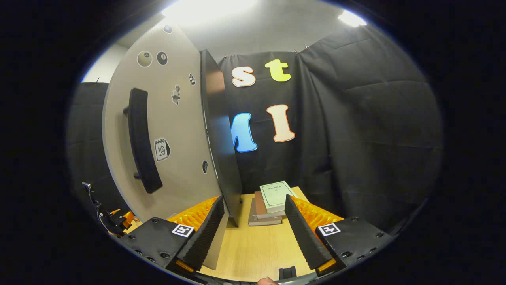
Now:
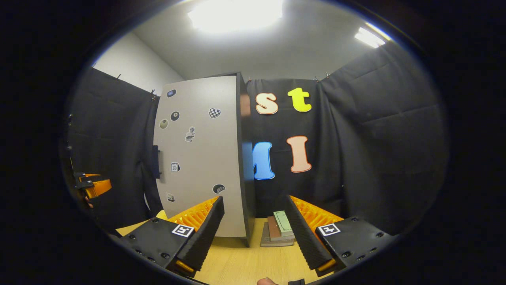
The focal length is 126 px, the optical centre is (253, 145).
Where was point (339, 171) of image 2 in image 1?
[325, 140]
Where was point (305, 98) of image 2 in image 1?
[283, 68]
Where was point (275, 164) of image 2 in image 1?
[257, 134]
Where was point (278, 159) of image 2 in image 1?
[259, 129]
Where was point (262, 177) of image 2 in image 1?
[244, 150]
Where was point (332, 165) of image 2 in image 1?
[316, 134]
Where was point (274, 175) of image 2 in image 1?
[257, 146]
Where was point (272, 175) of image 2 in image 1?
[254, 147]
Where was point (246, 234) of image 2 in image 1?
[231, 210]
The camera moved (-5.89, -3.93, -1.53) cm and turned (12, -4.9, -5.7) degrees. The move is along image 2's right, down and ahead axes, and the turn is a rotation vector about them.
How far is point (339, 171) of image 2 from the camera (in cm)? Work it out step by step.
In image 1: (325, 140)
Lens distortion: too large to triangulate
Depth by eye ≈ 72.4 cm
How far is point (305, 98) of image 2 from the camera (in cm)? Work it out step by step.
In image 1: (283, 68)
Lens distortion: too large to triangulate
Depth by eye ≈ 96.1 cm
